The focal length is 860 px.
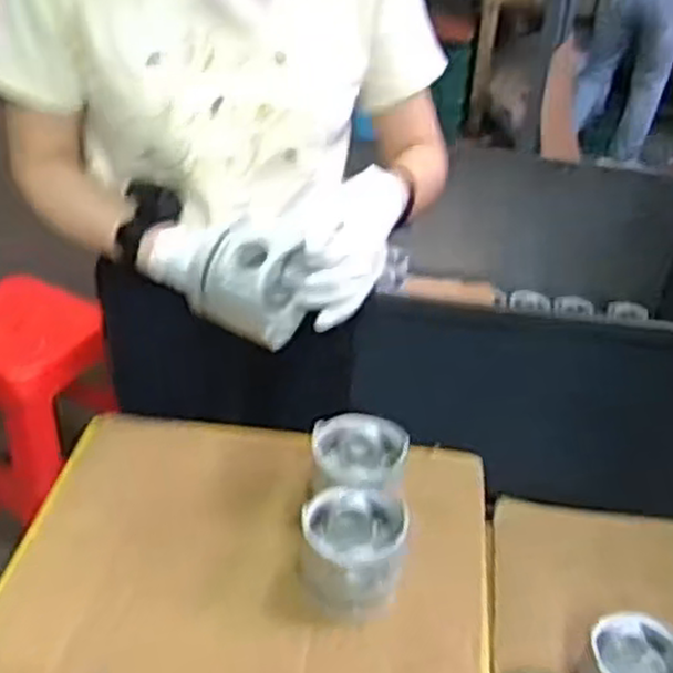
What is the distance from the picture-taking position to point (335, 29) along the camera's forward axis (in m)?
0.93

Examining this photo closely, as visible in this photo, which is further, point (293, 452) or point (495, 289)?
point (495, 289)

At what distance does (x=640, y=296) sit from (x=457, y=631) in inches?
58.27

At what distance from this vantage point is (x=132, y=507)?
95.6cm

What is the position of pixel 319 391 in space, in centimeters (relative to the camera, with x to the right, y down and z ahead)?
(-2.6, 8.4, 131.6)

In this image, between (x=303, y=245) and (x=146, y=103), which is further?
(x=146, y=103)

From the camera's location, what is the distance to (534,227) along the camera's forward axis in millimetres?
2135

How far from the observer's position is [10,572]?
882 mm

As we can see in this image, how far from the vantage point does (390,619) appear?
0.82m

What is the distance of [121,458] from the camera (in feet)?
3.30

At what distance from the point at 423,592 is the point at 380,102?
21.34 inches

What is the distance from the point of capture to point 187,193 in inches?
36.10

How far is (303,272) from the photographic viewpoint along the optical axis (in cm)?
79.0

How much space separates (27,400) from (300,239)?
3.703 ft

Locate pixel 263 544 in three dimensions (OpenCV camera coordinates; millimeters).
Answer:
(-78, 223, 918)

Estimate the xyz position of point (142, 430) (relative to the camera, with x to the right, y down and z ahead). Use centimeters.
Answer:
(-23.5, 11.4, 104.4)

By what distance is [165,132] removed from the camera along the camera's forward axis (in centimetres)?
89.6

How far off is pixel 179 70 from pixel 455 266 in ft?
4.53

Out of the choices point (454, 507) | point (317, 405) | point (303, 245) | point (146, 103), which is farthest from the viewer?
point (317, 405)

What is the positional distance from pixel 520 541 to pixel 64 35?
0.77 metres

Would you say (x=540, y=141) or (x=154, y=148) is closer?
(x=154, y=148)

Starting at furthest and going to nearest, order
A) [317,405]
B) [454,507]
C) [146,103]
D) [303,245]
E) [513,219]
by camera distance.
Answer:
[513,219] > [317,405] > [454,507] > [146,103] > [303,245]

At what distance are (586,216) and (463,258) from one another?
12.34 inches
